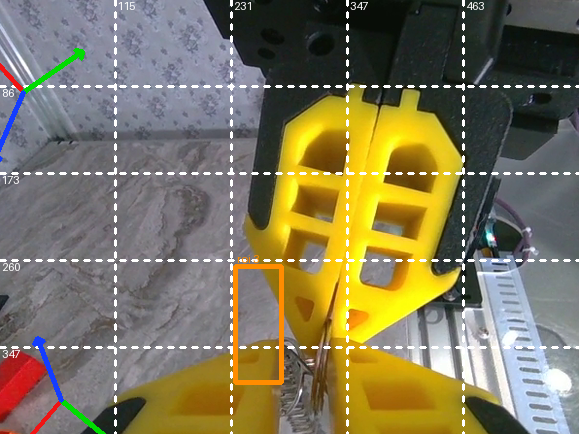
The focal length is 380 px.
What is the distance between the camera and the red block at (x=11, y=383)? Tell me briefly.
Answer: Maybe 15.3 in.
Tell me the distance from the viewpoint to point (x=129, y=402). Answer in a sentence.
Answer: It's about 2.5 in away.
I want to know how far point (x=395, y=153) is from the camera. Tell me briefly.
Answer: Somewhere near 3.4 in.
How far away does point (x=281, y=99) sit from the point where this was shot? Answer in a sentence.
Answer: I'd estimate 3.4 in.
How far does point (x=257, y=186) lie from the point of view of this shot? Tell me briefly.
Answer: Maybe 3.6 in.
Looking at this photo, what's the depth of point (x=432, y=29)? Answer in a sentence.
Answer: The depth is 3.0 in.
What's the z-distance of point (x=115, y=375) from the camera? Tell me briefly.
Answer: Maybe 16.1 in.
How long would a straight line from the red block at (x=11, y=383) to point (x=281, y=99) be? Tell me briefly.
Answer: ~18.0 in
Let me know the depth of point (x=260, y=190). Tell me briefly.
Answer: Depth: 3.6 in.
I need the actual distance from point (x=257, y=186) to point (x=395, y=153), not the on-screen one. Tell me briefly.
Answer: ~1.3 in
